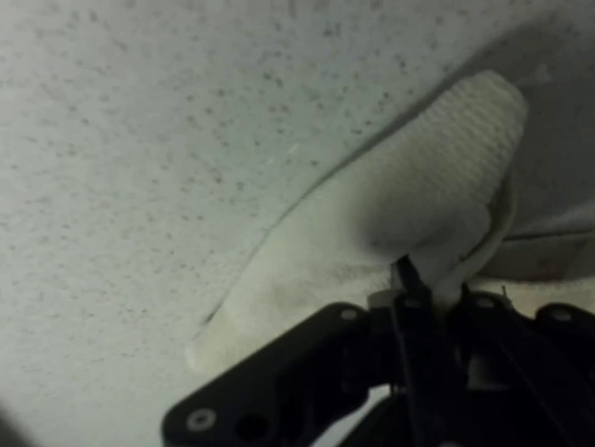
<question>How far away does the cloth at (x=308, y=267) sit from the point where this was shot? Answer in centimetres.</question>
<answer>17.5</answer>
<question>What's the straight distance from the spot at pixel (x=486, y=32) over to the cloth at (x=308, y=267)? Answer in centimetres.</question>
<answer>10.2</answer>
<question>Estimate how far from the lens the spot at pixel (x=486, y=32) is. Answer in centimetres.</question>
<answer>10.7</answer>
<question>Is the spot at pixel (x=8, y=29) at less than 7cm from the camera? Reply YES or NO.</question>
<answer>NO.</answer>
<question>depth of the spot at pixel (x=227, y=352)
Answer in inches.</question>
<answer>8.8</answer>
